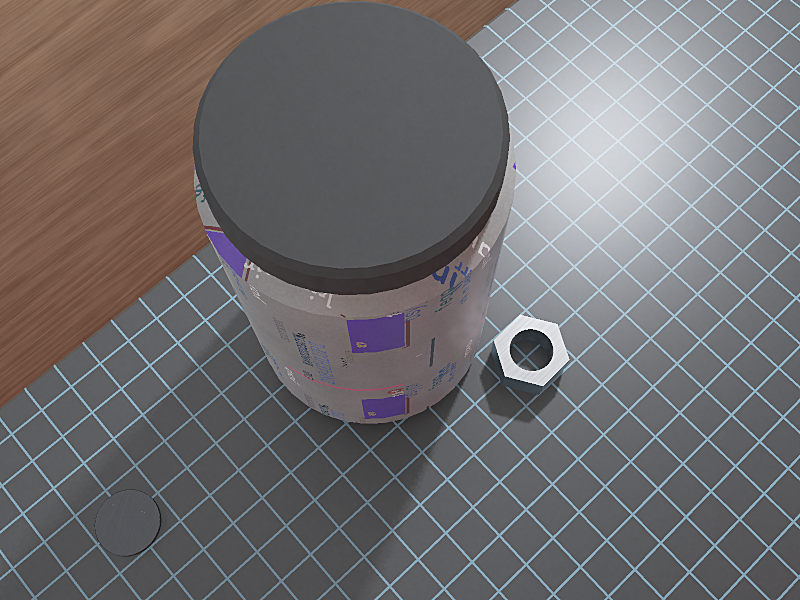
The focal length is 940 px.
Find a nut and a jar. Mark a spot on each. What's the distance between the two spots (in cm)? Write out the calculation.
Nut: at (535, 334), depth ≈ 36.7 cm
Jar: at (358, 201), depth ≈ 23.2 cm
Gap in the image plane ≈ 7.4 cm
Depth gap = 36.7 - 23.2 = 13.5 cm
Straight-line distance = √(gap in the image plane² + depth gap²) = √(7.4² + 13.5²) = 15.4 cm
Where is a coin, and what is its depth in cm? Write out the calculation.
Pixel: (128, 523)
Opposite edges: (128, 489), (128, 555)
Span in the image = 555 - 489 = 66 px
Physical span ≈ 2.4 cm
Distance = focal length × physical span / span in the image = 940 × 2.4 / 66 = 34.2 cm
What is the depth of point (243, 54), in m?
0.247
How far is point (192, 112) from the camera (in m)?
0.736
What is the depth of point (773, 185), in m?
0.398
